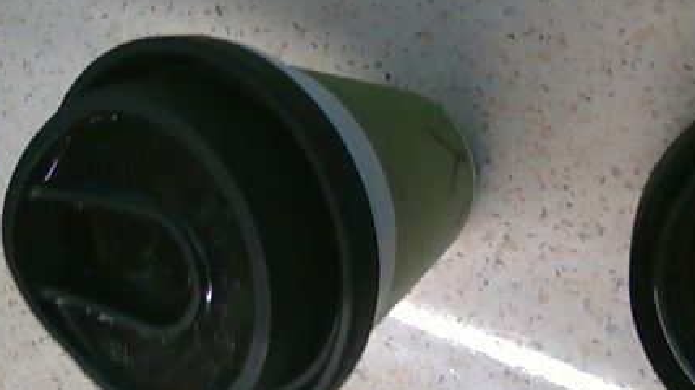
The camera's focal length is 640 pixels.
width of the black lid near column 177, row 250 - 77 mm
